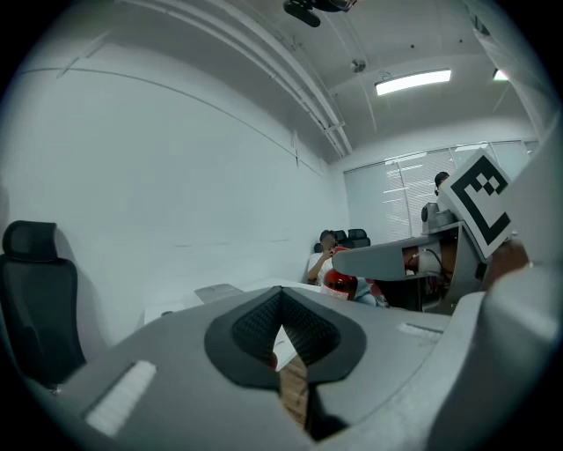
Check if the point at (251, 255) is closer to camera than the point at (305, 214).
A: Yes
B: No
A: Yes
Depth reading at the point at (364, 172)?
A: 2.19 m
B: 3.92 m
A: 2.19 m
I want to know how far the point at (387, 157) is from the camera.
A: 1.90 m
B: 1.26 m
A: 1.90 m
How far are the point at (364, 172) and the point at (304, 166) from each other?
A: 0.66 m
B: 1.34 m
B: 1.34 m
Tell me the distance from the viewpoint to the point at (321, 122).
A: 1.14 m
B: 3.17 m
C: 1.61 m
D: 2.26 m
C: 1.61 m
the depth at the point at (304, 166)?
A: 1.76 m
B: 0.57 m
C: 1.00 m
A: 1.76 m
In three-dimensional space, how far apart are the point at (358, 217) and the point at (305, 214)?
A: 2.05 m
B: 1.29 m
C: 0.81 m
B: 1.29 m
